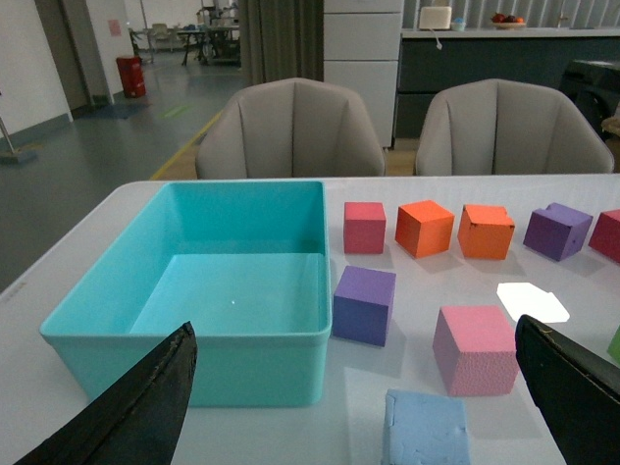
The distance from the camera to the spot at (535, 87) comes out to 104.0 cm.
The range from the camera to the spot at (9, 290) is 54.2 cm.
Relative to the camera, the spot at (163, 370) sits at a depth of 8.0 cm.
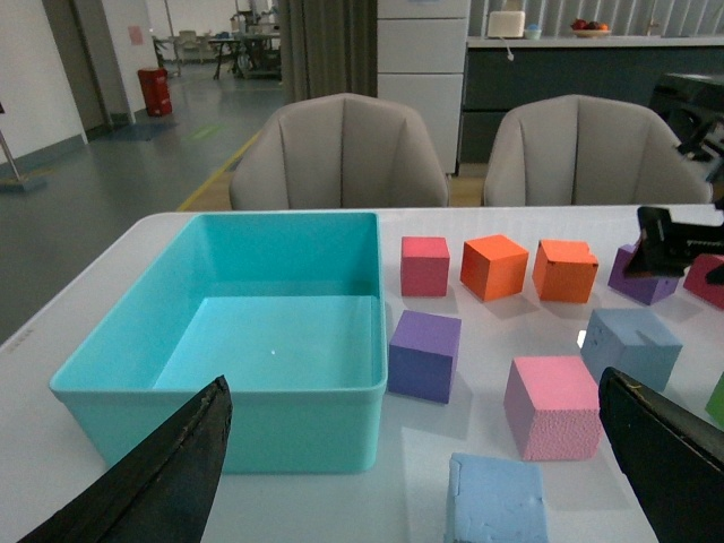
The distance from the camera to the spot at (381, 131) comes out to 104.3 cm.
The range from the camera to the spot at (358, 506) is 34.3 cm.
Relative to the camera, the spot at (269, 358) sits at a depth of 49.6 cm.
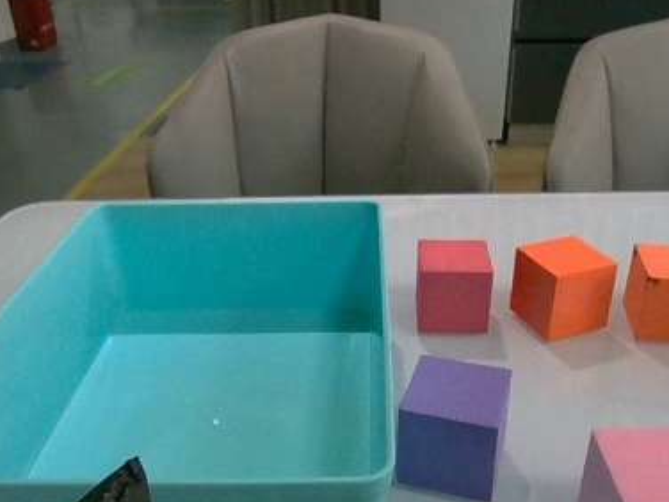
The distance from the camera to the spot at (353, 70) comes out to 108.1 cm.
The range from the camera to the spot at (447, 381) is 42.0 cm.
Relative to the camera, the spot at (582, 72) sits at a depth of 106.3 cm.
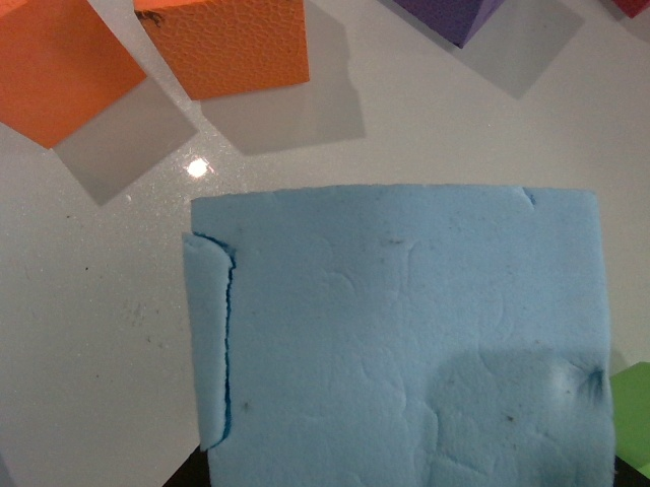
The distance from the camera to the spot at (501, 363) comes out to 6.0 cm.
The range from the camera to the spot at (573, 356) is 6.0 cm.
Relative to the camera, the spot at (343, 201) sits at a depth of 6.2 cm.
